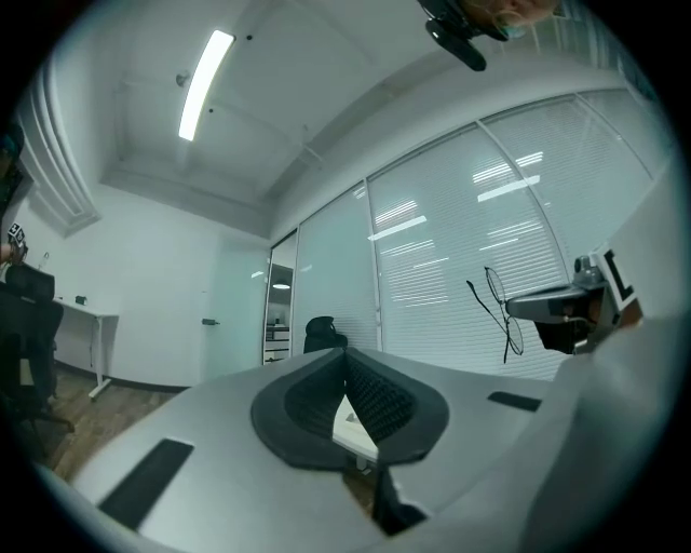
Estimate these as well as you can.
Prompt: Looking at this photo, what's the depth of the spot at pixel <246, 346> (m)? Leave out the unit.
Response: 2.12

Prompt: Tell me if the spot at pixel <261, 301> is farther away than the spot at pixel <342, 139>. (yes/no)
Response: yes

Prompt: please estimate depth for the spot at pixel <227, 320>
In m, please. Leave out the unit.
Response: 2.01

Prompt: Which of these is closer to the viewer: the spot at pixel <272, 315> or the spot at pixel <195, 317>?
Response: spot at pixel <195, 317>

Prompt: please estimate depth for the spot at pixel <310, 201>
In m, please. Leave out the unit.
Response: 2.13

